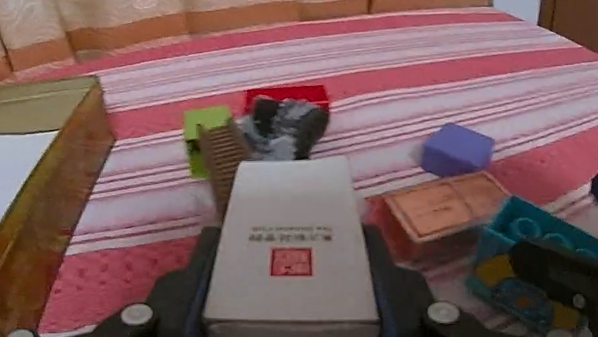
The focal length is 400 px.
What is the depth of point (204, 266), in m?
0.10
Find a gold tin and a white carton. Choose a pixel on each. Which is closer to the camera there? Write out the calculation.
Gold tin: pixel (37, 212), depth ≈ 17.5 cm
White carton: pixel (295, 265), depth ≈ 9.8 cm
Depths: 9.8 < 17.5
Closer: white carton
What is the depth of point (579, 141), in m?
0.27
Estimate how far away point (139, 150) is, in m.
0.29
